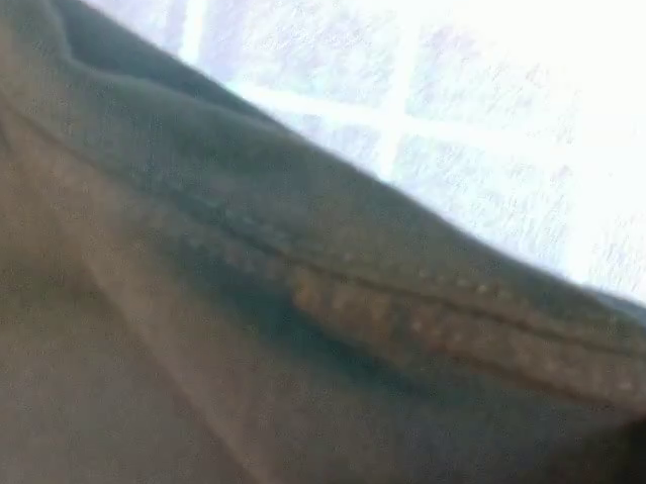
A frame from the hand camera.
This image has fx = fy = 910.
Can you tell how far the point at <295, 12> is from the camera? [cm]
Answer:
20.9
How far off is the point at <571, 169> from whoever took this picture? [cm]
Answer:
20.8
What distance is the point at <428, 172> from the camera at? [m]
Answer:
0.208
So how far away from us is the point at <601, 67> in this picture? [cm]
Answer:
20.8
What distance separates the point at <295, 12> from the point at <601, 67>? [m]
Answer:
0.071
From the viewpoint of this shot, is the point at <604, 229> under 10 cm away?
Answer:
No
